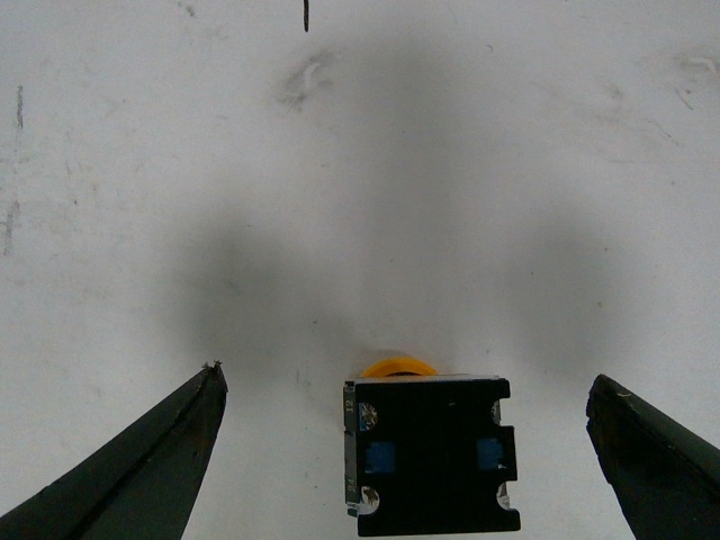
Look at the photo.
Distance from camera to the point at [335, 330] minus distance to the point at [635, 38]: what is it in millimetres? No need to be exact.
Roughly -27 mm.
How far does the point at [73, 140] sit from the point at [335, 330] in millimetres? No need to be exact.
My estimate is 133 mm.
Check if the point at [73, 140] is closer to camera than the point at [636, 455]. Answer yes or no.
no
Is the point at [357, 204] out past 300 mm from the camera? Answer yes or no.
no
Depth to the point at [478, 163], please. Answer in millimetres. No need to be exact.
The camera is 183 mm from the point at [478, 163].
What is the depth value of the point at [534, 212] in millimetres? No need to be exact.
About 179 mm.
